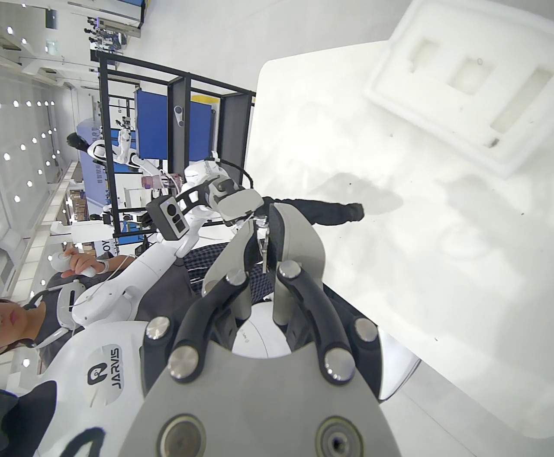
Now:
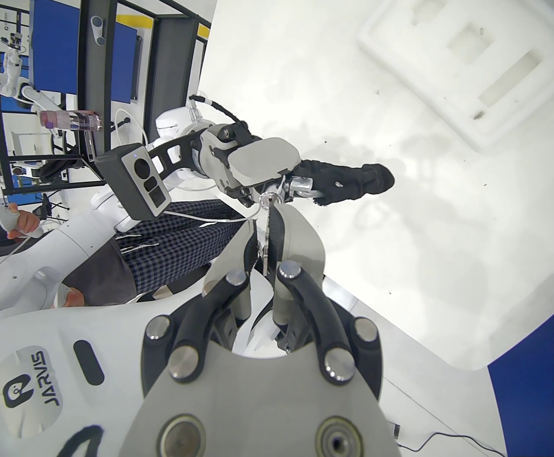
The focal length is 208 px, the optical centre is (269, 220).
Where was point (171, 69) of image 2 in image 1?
[234, 134]
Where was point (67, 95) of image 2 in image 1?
[163, 160]
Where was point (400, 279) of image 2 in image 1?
[443, 323]
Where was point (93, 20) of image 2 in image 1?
[176, 109]
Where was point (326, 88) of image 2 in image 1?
[345, 137]
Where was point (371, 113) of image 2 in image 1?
[388, 153]
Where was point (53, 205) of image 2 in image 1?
[150, 244]
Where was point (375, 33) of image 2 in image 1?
[378, 87]
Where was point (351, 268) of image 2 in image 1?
[388, 308]
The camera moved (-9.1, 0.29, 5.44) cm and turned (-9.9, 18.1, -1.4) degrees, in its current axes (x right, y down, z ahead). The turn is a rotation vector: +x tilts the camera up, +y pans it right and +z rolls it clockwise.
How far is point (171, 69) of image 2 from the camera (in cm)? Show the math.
In image 1: (234, 134)
Lens distortion: too large to triangulate
Estimated depth: about 97.8 cm
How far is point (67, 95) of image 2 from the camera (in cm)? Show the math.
In image 1: (163, 160)
Lens distortion: too large to triangulate
Estimated depth: about 178.2 cm
